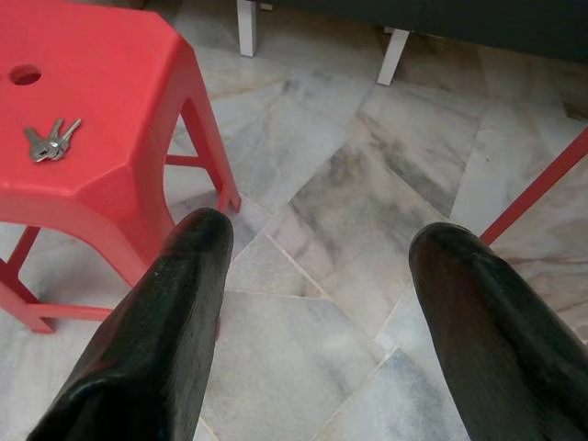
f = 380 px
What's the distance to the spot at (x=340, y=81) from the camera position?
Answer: 1.017 m
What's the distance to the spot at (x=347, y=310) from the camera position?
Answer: 0.721 m
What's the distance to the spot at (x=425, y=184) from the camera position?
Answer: 0.873 m
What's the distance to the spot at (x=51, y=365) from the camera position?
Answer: 0.633 m
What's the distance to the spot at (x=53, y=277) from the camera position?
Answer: 0.708 m
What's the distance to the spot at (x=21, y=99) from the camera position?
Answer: 0.341 m
